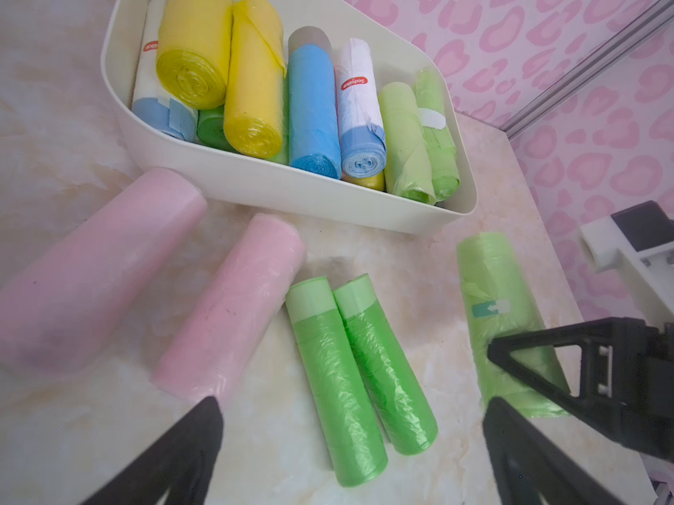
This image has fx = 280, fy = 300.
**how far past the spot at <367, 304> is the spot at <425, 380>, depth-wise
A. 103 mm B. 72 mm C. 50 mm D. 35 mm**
C

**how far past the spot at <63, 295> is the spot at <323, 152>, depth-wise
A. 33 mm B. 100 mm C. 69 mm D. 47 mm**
C

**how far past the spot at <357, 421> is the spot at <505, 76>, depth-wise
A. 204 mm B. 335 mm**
B

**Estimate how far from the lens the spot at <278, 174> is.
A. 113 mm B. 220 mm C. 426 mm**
B

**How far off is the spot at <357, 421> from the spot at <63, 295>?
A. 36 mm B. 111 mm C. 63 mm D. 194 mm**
D

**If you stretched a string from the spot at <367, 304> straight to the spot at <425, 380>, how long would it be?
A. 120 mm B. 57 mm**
A

